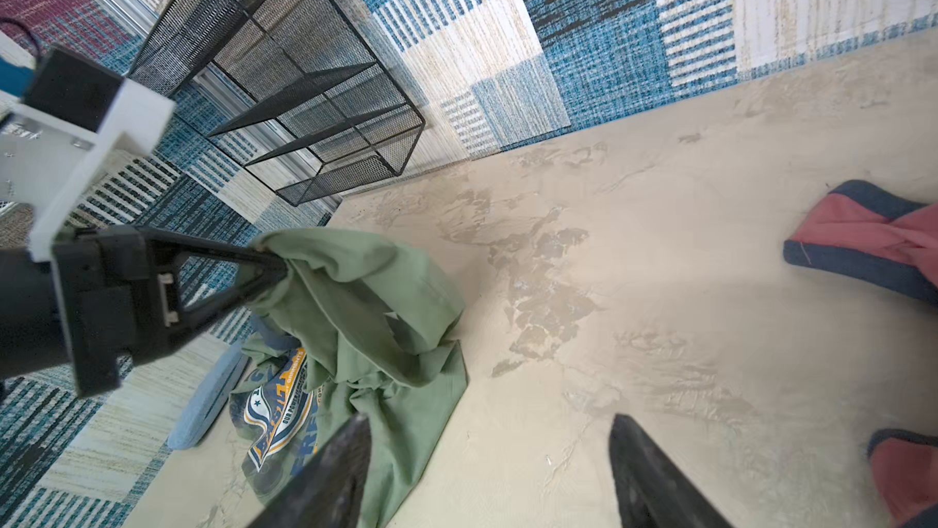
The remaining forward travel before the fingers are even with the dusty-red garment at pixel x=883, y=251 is 0.119 m.
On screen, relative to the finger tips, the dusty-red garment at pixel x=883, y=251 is higher.
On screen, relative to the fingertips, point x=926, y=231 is higher.
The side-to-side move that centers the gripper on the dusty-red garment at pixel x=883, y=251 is 0.238 m to the right.
